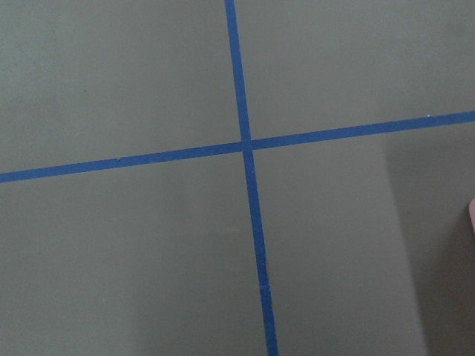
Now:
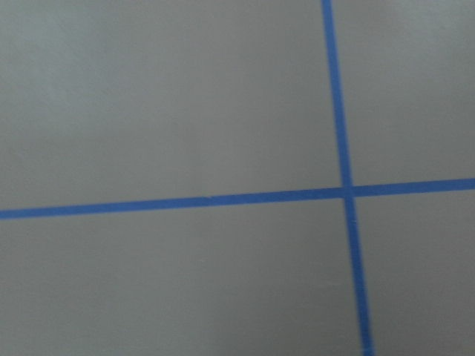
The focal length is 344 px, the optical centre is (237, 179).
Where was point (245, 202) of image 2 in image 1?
[153, 159]
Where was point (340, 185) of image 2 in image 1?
[240, 139]
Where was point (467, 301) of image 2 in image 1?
[350, 238]
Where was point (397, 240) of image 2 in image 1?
[289, 187]
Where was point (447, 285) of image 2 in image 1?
[332, 225]
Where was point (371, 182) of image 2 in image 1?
[267, 135]
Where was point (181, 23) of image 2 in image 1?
out of view
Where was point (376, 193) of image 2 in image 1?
[271, 145]
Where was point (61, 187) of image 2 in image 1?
out of view
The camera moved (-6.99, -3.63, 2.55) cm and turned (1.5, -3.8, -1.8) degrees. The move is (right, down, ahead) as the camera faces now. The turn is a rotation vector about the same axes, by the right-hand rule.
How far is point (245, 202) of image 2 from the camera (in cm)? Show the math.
In image 1: (153, 159)
Lens distortion: small
With the camera's turn undone = (153, 159) rotated by (-1.5, 3.8, 1.8) degrees = (177, 166)
Disparity in x = 177 - 245 = -68 px
Pixels from centre = 177 - 237 = -60 px
Depth = (focal length * move right - pixels from centre * move ahead) / disparity = (344 * (-6.99) - (-60) * 2.55) / (-68) = (-2404.56 - (-153)) / (-68) = -2251.56 / (-68) = 33.1 cm
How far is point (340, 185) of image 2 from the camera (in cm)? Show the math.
In image 1: (240, 139)
Lens distortion: small
With the camera's turn undone = (240, 139) rotated by (-1.5, 3.8, 1.8) degrees = (264, 148)
Disparity in x = 264 - 340 = -76 px
Pixels from centre = 264 - 237 = 27 px
Depth = (focal length * move right - pixels from centre * move ahead) / disparity = (344 * (-6.99) - 27 * 2.55) / (-76) = (-2404.56 - 68.85) / (-76) = -2473.41 / (-76) = 32.5 cm
